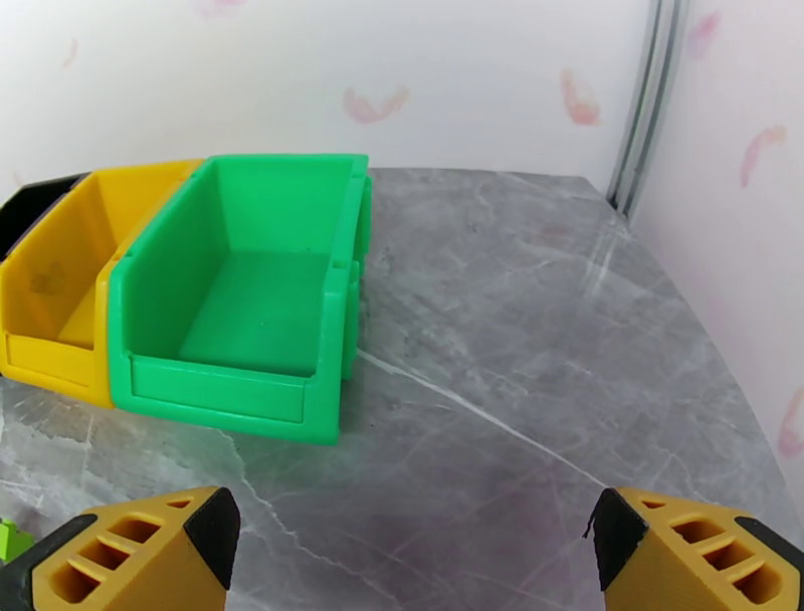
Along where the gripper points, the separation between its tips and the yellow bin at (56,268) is 152 mm.
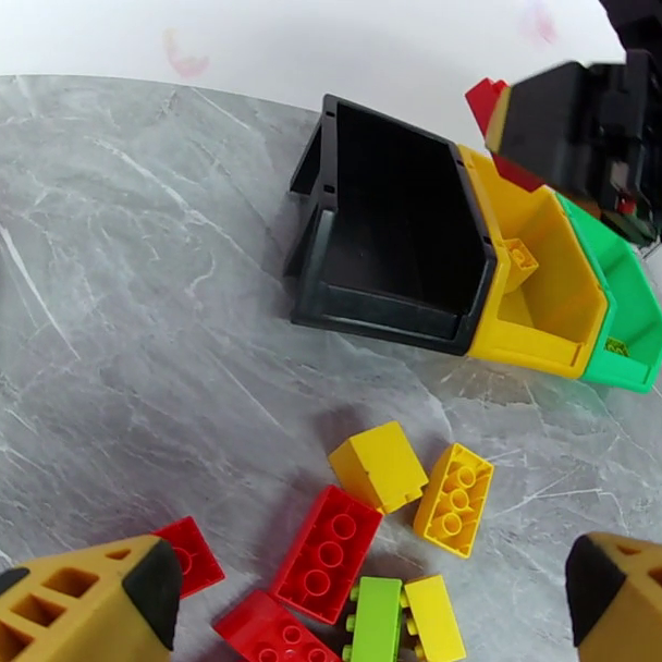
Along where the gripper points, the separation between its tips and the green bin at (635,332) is 319 mm.
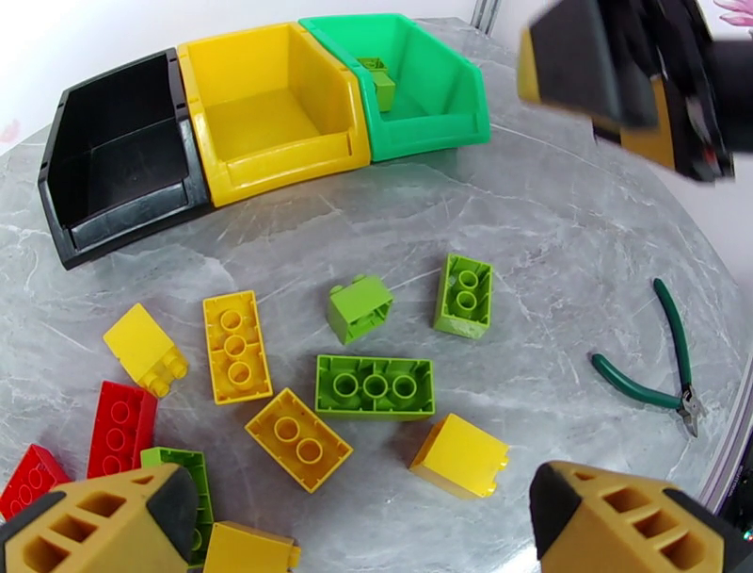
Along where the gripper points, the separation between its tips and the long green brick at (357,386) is 105 mm.
